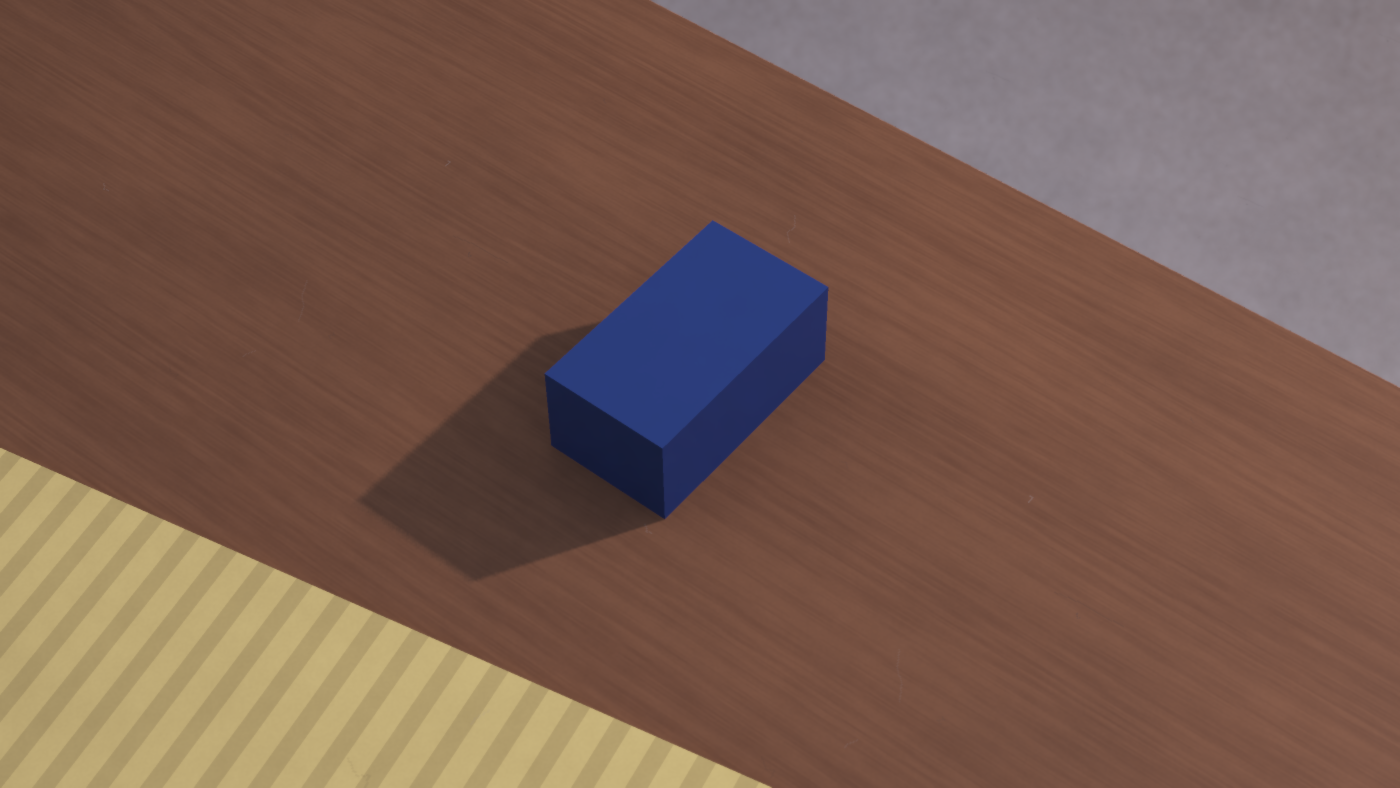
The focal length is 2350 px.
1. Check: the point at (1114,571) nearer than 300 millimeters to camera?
Nope
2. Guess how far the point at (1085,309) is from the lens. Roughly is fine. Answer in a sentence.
The camera is 551 millimeters from the point at (1085,309).
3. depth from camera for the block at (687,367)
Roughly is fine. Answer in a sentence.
It's 508 millimeters away.
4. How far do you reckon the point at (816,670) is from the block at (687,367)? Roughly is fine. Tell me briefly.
About 72 millimeters, straight-line.
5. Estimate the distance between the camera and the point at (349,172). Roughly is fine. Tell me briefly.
Approximately 582 millimeters.
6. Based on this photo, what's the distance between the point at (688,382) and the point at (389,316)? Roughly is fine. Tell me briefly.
About 86 millimeters.
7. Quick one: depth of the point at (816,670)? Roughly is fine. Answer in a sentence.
It's roughly 489 millimeters from the lens.
